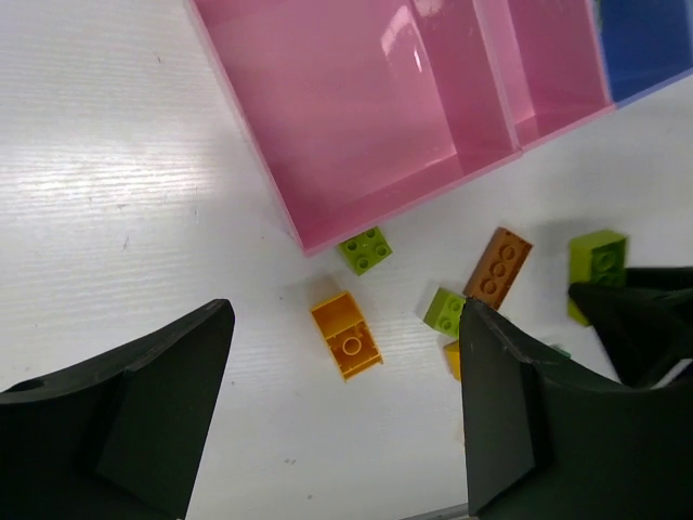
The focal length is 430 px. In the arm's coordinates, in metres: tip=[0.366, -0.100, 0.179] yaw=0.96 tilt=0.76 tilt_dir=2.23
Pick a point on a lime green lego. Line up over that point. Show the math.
Lime green lego: at (366, 249)
Where the gripper would land: (276, 250)
Gap right in the picture ≈ 0.063 m
Gap up in the picture ≈ 0.001 m
Picture right, in the arm's axes = (cos(yaw), sin(yaw)) = (cos(0.96), sin(0.96)) = (0.574, 0.819)
Picture up, in the arm's axes = (-sin(yaw), cos(yaw)) = (-0.819, 0.574)
Move = gap right * picture right + gap up * picture up = 0.063 * (0.574, 0.819) + 0.001 * (-0.819, 0.574) = (0.035, 0.052) m
Target = tip + move = (0.366, -0.100) + (0.035, 0.052) = (0.401, -0.048) m
Distance to move = sqrt(0.035^2 + 0.052^2) = 0.063 m
Lined up to begin with (within 0.02 m)? 0.063 >= 0.02, so no
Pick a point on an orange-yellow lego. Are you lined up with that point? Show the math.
Orange-yellow lego: at (338, 316)
Where the gripper would land: (276, 250)
Gap right in the picture ≈ 0.040 m
Gap up in the picture ≈ -0.044 m
Picture right, in the arm's axes = (cos(yaw), sin(yaw)) = (cos(0.96), sin(0.96)) = (0.574, 0.819)
Picture up, in the arm's axes = (-sin(yaw), cos(yaw)) = (-0.819, 0.574)
Move = gap right * picture right + gap up * picture up = 0.040 * (0.574, 0.819) + (-0.044) * (-0.819, 0.574) = (0.059, 0.008) m
Target = tip + move = (0.366, -0.100) + (0.059, 0.008) = (0.425, -0.092) m
Distance to move = sqrt(0.059^2 + 0.008^2) = 0.060 m
Lined up (within 0.02 m)? 0.060 >= 0.02, so no
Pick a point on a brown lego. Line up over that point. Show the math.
Brown lego: at (499, 265)
Where the gripper would land: (276, 250)
Gap right in the picture ≈ 0.183 m
Gap up in the picture ≈ -0.017 m
Picture right, in the arm's axes = (cos(yaw), sin(yaw)) = (cos(0.96), sin(0.96)) = (0.574, 0.819)
Picture up, in the arm's axes = (-sin(yaw), cos(yaw)) = (-0.819, 0.574)
Move = gap right * picture right + gap up * picture up = 0.183 * (0.574, 0.819) + (-0.017) * (-0.819, 0.574) = (0.119, 0.140) m
Target = tip + move = (0.366, -0.100) + (0.119, 0.140) = (0.485, 0.040) m
Distance to move = sqrt(0.119^2 + 0.140^2) = 0.184 m
Lined up to begin with (within 0.02 m)? 0.184 >= 0.02, so no
